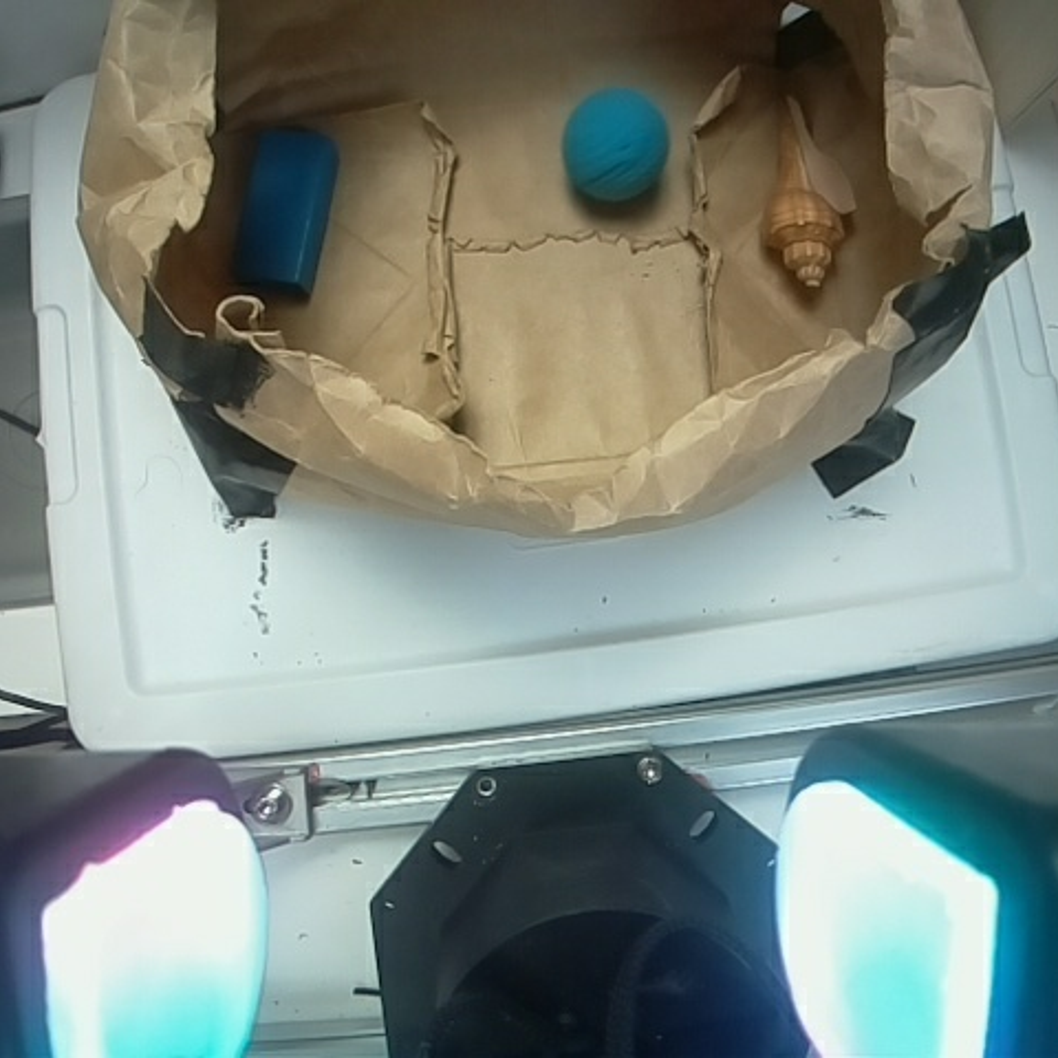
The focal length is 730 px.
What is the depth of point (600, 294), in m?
0.297
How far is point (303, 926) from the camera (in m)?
0.285
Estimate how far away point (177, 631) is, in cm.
29.5
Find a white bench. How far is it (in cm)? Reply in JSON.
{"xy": [547, 620], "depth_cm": 28.7}
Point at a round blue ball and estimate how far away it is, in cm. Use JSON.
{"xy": [616, 146], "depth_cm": 27.0}
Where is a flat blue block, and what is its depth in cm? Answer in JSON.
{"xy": [283, 206], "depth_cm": 28.7}
